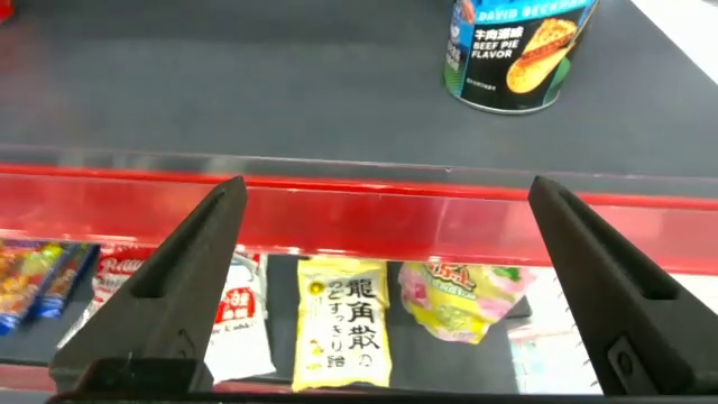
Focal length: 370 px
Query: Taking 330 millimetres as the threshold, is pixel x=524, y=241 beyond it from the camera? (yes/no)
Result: No.
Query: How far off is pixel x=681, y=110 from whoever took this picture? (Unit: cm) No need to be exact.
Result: Roughly 20 centimetres.
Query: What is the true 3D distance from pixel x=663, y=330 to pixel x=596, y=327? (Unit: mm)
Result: About 20 millimetres, straight-line.
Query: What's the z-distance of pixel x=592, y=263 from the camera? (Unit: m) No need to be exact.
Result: Around 0.09 metres.
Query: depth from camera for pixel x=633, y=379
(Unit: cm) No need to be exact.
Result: 7 centimetres, roughly.
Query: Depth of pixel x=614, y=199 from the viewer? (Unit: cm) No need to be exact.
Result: It's roughly 16 centimetres from the lens.
